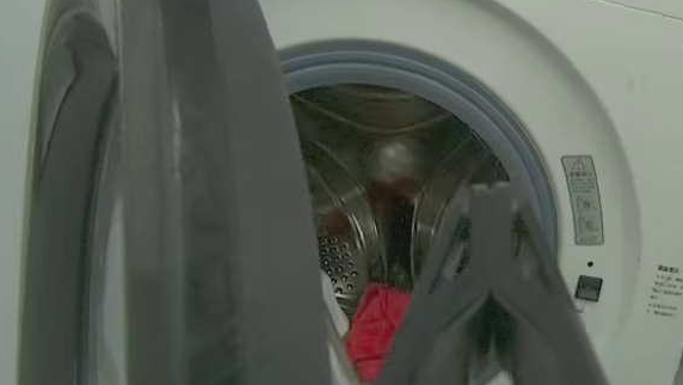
Between pixel column 22, row 1 and pixel column 633, row 12, the greater distance from the camera belongs to pixel column 22, row 1.
Between pixel column 398, row 224 and pixel column 601, row 281, the greater distance from the camera belongs to pixel column 398, row 224.
Between pixel column 565, row 35 and pixel column 404, row 203, the greater distance from the camera belongs to pixel column 404, row 203.
The image puts pixel column 541, row 29 at a depth of 16.4 inches.
